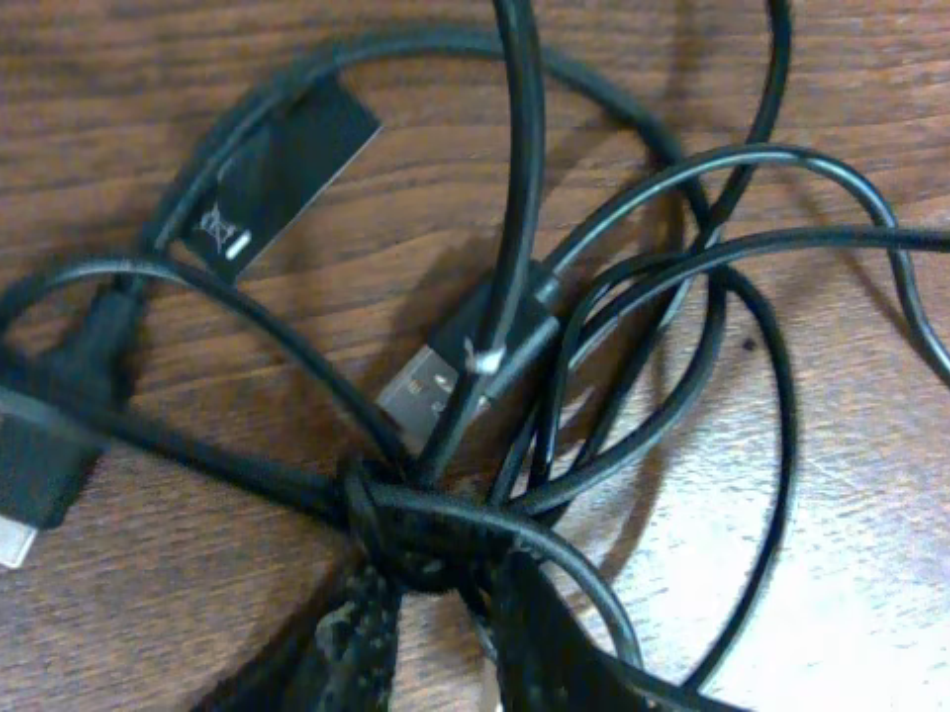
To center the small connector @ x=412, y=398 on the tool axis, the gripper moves 0.7 cm left and 1.9 cm up.
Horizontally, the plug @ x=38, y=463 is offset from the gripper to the left.
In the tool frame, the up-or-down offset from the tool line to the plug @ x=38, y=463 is 1.8 cm up.
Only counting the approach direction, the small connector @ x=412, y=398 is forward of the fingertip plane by 2.2 cm.
